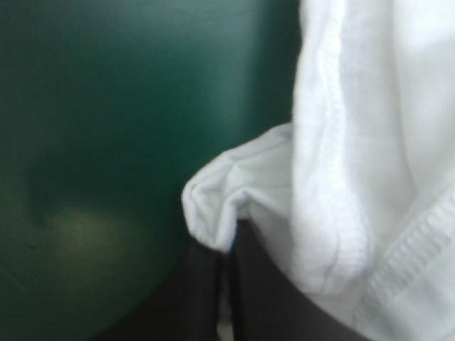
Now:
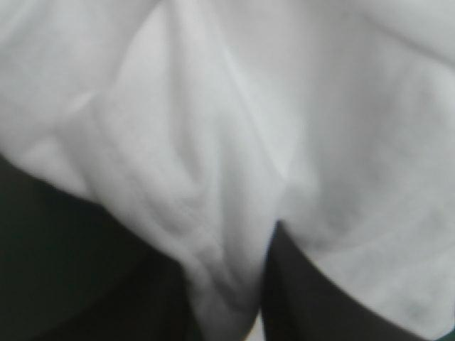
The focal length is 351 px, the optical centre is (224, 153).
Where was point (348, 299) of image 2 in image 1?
on the gripper
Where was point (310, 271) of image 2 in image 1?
on the gripper
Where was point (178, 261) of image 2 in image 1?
on the gripper
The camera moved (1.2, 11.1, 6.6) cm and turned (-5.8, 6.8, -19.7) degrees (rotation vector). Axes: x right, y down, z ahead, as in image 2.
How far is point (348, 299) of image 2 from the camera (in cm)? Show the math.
In image 1: it moves with the camera, so can't triangulate
Estimated depth ≈ 7.3 cm
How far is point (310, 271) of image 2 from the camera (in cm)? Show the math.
In image 1: it moves with the camera, so can't triangulate
Estimated depth ≈ 8.5 cm
